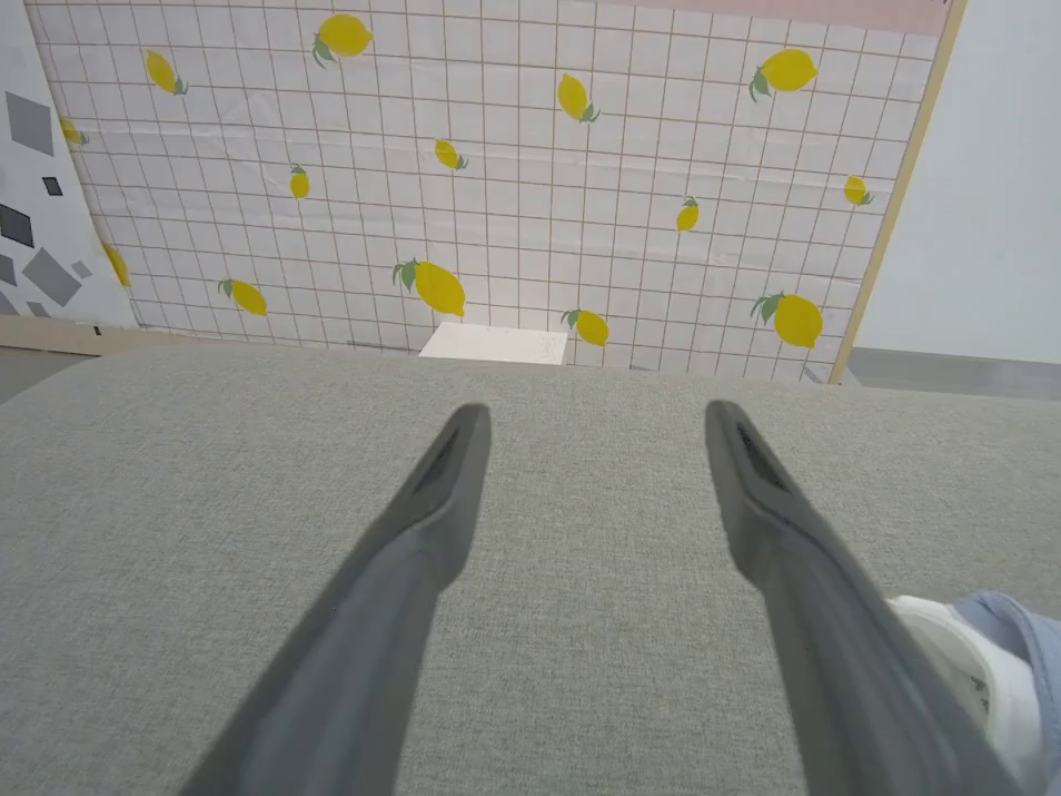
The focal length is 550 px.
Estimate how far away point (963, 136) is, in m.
0.828
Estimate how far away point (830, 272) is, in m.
0.781
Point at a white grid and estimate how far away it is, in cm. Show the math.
Pixel: (546, 224)
Edges: (83, 146), (885, 205)
Span in the image = √((885 - 83)² + (205 - 146)²) = 804 px
True span ≈ 113.0 cm
Depth = focal length × true span / span in the image = 550 × 113.0 / 804 = 77.3 cm
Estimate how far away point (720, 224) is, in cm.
76.1
